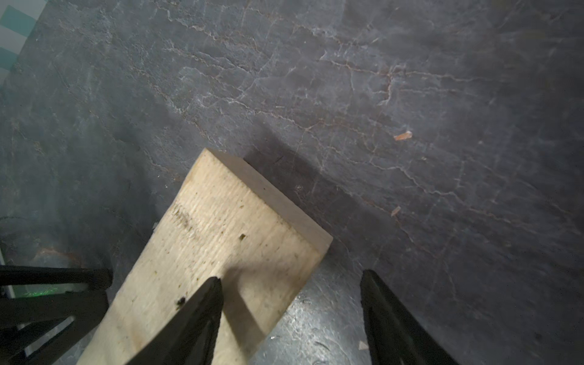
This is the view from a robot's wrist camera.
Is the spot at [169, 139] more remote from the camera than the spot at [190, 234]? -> Yes
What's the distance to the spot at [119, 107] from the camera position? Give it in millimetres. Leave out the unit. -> 192
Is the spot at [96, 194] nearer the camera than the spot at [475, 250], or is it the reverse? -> spot at [475, 250]
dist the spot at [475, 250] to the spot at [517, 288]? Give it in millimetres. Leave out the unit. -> 22
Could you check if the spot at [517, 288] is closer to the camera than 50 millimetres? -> No
